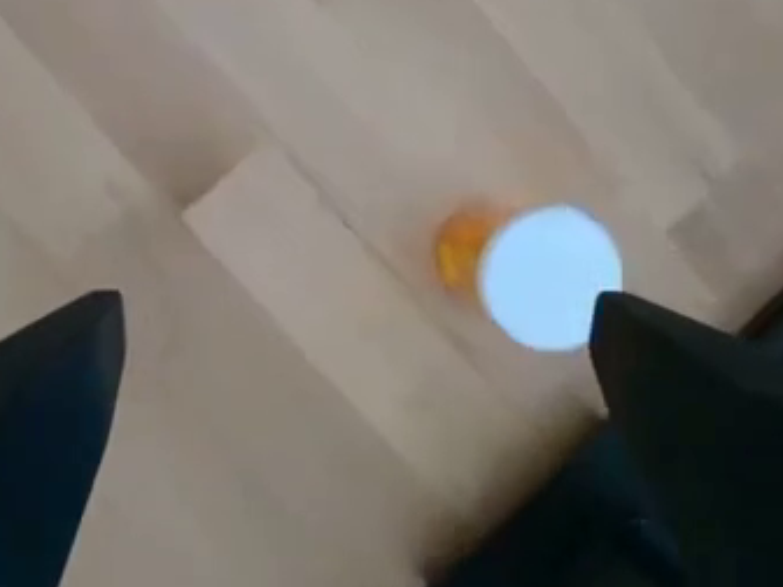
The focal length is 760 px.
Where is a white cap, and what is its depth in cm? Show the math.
Location: (551, 259)
Opposite edges: (511, 337), (584, 215)
Size in the image = √((584 - 511)² + (337 - 215)²) = 142 px
Real size ≈ 4.4 cm
Distance = focal length × real size / size in the image = 760 × 4.4 / 142 = 23.5 cm
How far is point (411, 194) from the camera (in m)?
0.292
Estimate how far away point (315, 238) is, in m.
0.289
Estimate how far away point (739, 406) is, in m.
0.080
